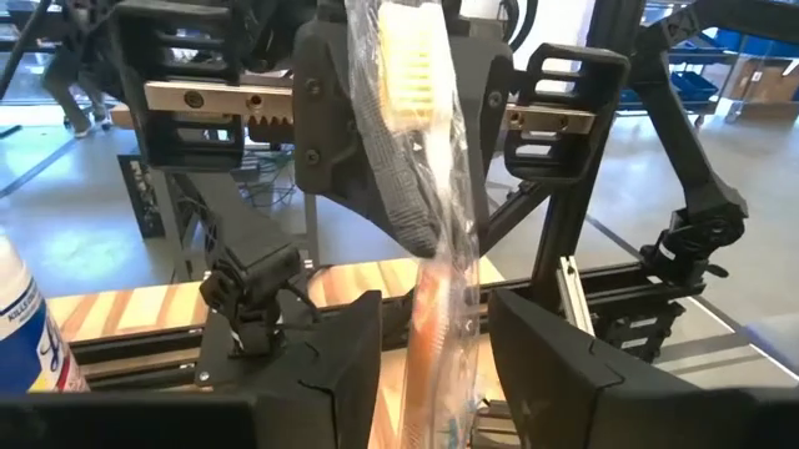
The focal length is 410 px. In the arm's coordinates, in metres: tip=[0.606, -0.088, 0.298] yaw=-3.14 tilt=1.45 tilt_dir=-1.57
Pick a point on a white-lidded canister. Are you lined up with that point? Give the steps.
White-lidded canister: at (38, 361)
Where the gripper would land if lowered straight down: (439, 298)
Error right in the picture ≈ -0.280 m
Error up in the picture ≈ 0.131 m (measured in the arm's xy plane; from this camera angle, the point appears below the landing spot)
Picture right, in the arm's axes = (cos(yaw), sin(yaw)) = (cos(-3.14), sin(-3.14)) = (-1.000, -0.002)
Picture up, in the arm's axes = (-sin(yaw), cos(yaw)) = (0.002, -1.000)
Move = error right × picture right + error up × picture up = -0.280 × (-1.000, -0.002) + 0.131 × (0.002, -1.000) = (0.280, -0.130) m
New position = tip + move = (0.606, -0.088) + (0.280, -0.130) = (0.886, -0.218) m
Distance to move = √(0.280² + (-0.130)²) = 0.309 m
Lined up (within 0.02 m)? 0.309 ≥ 0.02, so no
